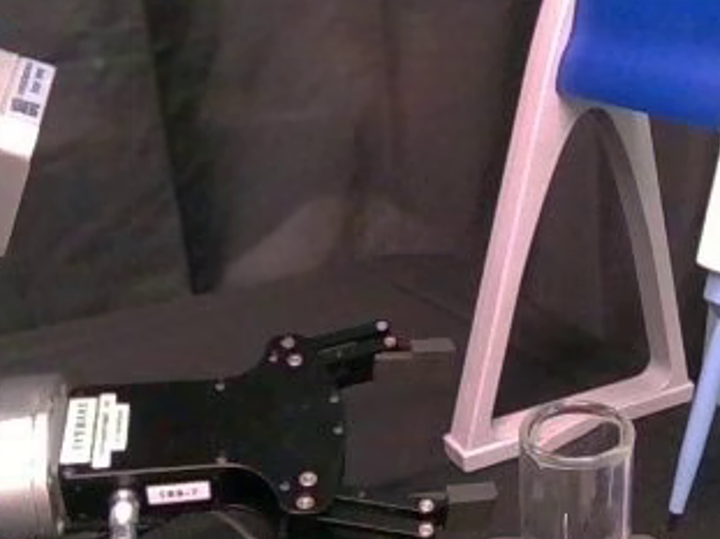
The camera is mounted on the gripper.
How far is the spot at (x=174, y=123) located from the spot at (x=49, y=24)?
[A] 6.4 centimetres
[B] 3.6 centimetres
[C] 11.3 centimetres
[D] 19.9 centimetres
[C] 11.3 centimetres
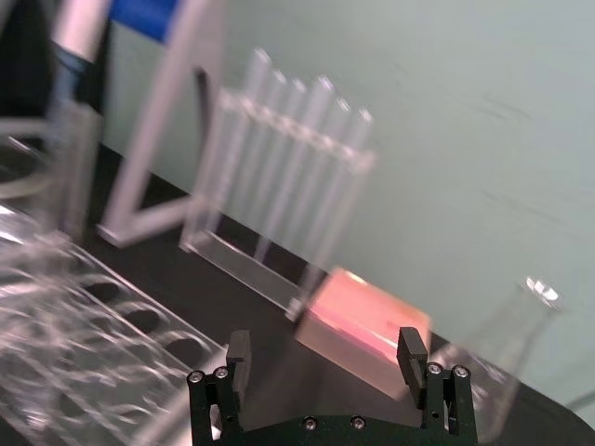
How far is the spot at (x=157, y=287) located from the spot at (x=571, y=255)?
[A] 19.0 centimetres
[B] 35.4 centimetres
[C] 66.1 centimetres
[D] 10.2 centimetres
[C] 66.1 centimetres
